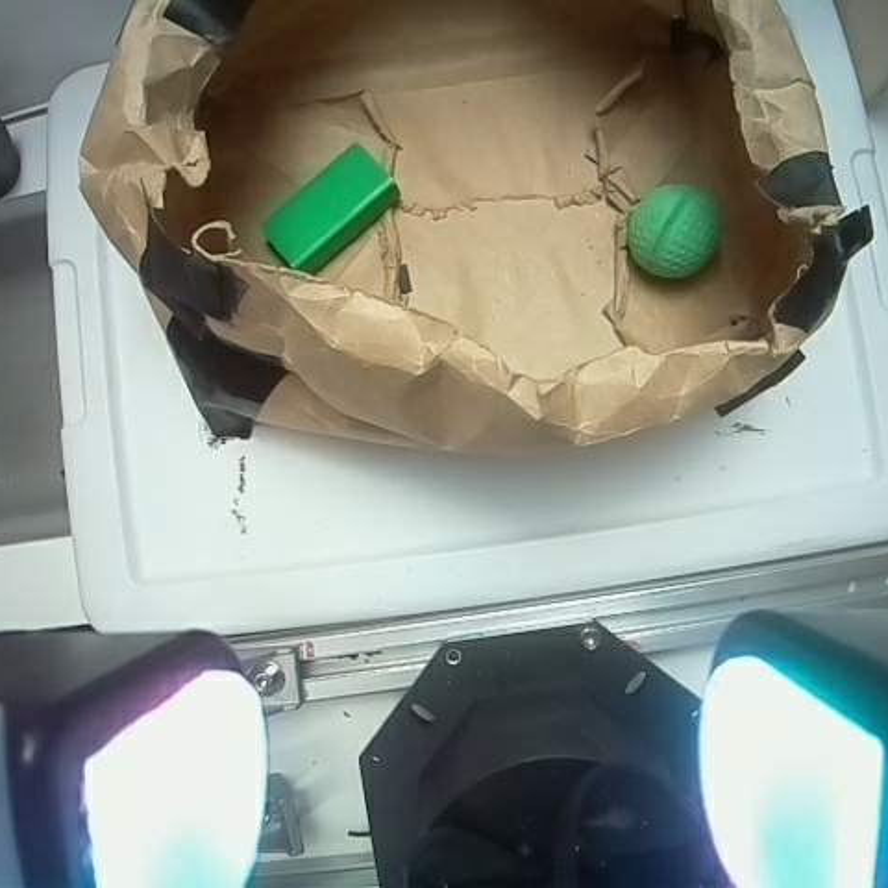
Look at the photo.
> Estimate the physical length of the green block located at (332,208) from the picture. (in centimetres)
From one end to the other, the green block located at (332,208) is roughly 6.3 centimetres.
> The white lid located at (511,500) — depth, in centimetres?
From the lens, the white lid located at (511,500) is about 28.4 centimetres away.
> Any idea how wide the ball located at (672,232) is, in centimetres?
Edge to edge, the ball located at (672,232) spans 4.0 centimetres.
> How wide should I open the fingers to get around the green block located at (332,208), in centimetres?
The green block located at (332,208) is roughly 3.3 centimetres across.
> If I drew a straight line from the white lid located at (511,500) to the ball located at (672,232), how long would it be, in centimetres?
The segment joining the white lid located at (511,500) and the ball located at (672,232) has a length of 13.7 centimetres.
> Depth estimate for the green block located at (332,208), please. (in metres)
Relative to the camera, the green block located at (332,208) sits at a depth of 0.277 metres.
